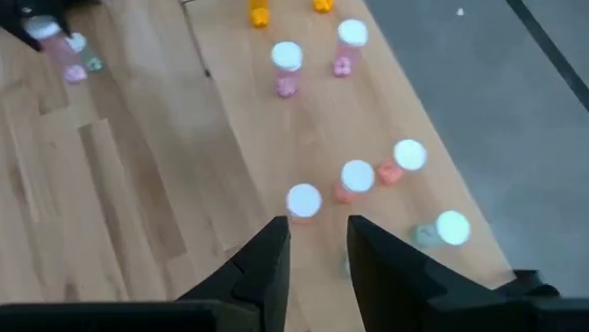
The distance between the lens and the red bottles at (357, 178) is eleven inches.
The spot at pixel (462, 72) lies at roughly sixty inches from the camera.
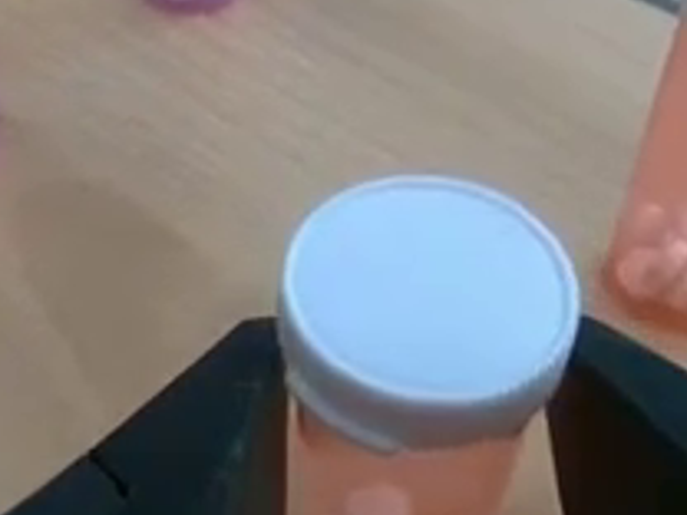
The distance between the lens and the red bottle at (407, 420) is four inches.
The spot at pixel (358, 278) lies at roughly four inches from the camera.
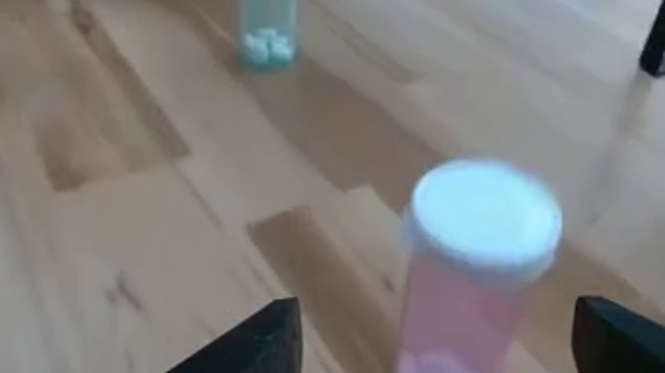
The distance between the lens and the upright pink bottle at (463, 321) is four inches.
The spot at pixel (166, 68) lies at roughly ten inches from the camera.
